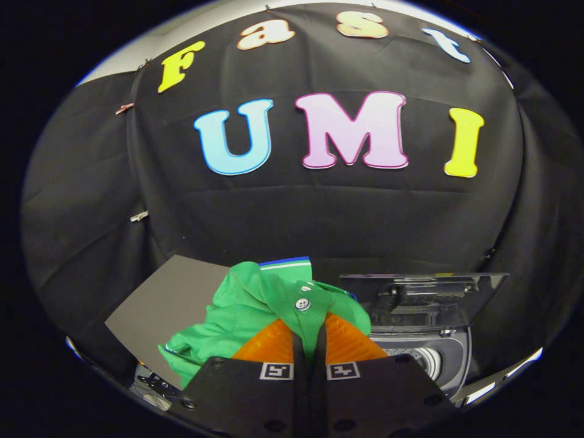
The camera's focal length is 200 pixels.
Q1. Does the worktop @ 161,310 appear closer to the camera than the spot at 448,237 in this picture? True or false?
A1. true

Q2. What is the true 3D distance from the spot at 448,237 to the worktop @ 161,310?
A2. distance from the spot at 448,237 to the worktop @ 161,310 is roughly 103.4 cm

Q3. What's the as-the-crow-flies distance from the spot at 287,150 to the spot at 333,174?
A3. The spot at 333,174 lies at a distance from the spot at 287,150 of about 18.3 cm.

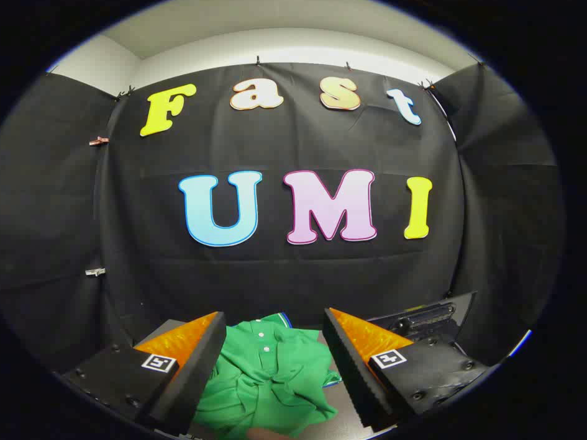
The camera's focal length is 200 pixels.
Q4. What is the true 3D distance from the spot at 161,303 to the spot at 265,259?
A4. distance from the spot at 161,303 to the spot at 265,259 is roughly 56.0 cm

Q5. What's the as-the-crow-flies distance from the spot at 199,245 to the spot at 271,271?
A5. The spot at 271,271 lies at a distance from the spot at 199,245 of about 30.2 cm.

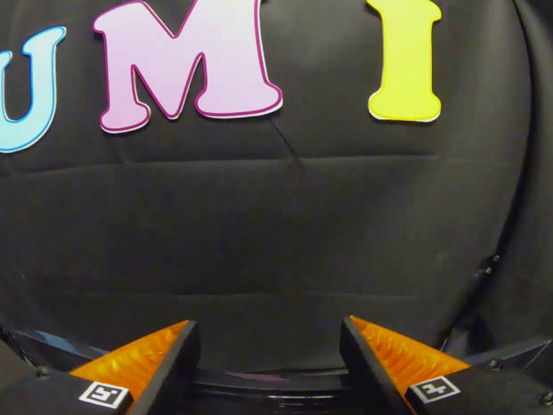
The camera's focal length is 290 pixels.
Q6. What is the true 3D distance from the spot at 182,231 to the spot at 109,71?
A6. distance from the spot at 182,231 to the spot at 109,71 is roughly 40.6 cm

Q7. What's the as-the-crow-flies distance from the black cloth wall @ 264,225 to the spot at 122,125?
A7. The spot at 122,125 lies at a distance from the black cloth wall @ 264,225 of about 36.3 cm.

